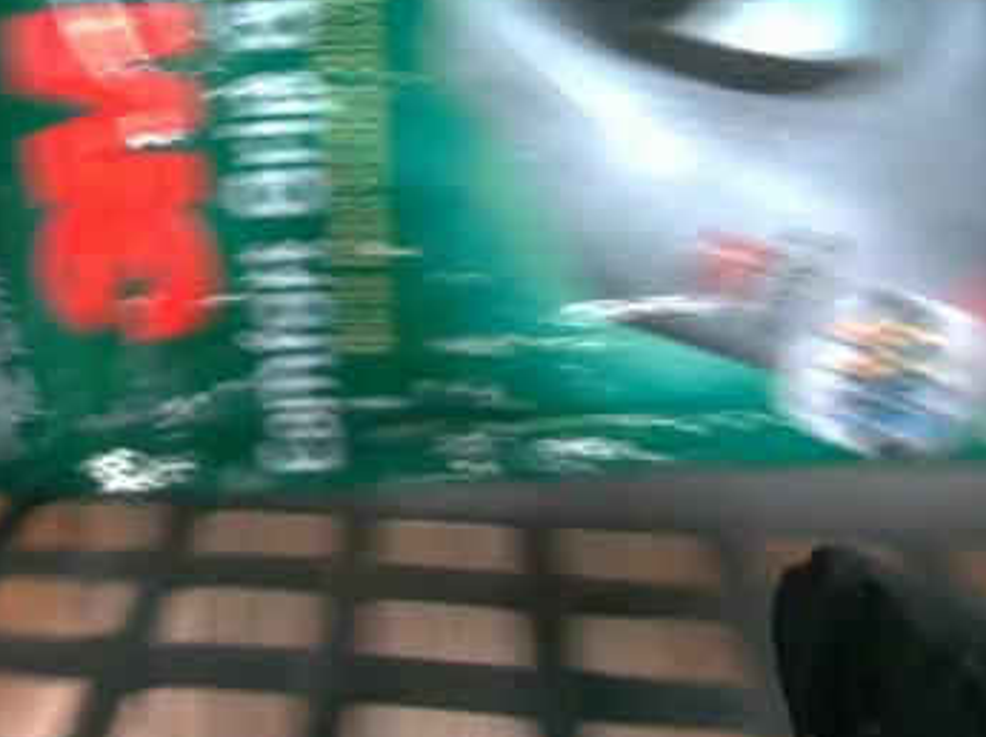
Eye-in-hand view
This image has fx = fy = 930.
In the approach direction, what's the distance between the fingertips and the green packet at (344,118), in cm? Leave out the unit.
8

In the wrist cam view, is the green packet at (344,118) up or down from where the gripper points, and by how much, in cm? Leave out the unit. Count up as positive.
+3

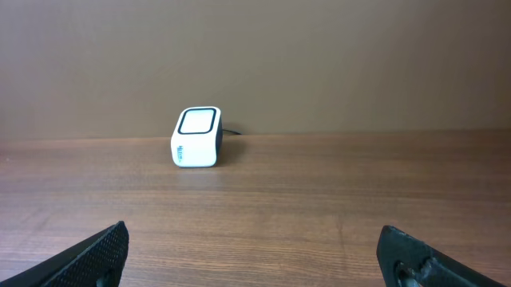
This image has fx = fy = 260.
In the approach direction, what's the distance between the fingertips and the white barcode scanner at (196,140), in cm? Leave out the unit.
38

